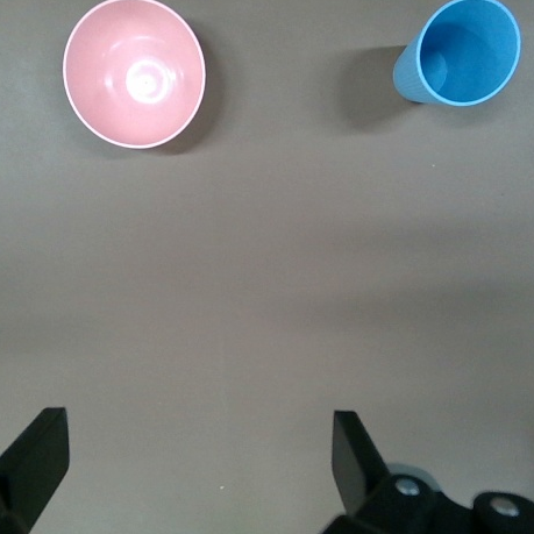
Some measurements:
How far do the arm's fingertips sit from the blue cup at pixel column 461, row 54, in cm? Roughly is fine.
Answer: It's 43 centimeters.
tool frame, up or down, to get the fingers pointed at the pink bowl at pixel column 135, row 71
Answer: Go up.
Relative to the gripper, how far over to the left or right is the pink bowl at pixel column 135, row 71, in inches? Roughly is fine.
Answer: That's 3 inches left.
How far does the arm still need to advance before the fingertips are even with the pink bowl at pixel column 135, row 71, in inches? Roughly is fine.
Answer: About 13 inches along the axis.
